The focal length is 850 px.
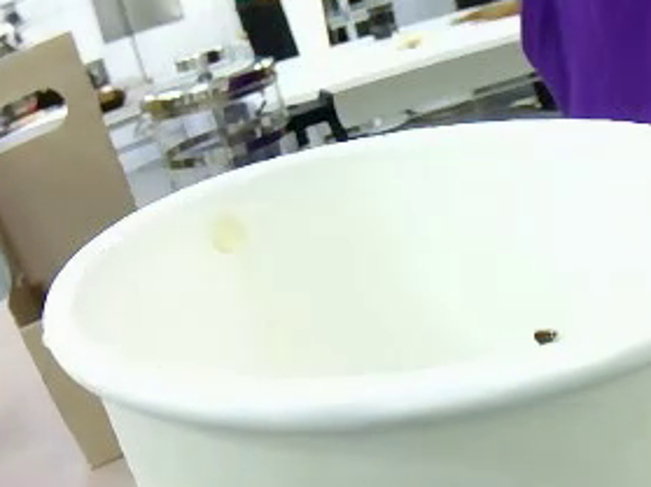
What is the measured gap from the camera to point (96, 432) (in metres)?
0.460

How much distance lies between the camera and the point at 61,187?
19.22 inches

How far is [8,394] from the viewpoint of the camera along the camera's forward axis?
597 mm

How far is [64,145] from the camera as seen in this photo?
0.483 meters

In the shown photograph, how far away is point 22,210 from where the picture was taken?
481 millimetres

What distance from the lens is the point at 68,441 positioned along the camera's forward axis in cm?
49.6
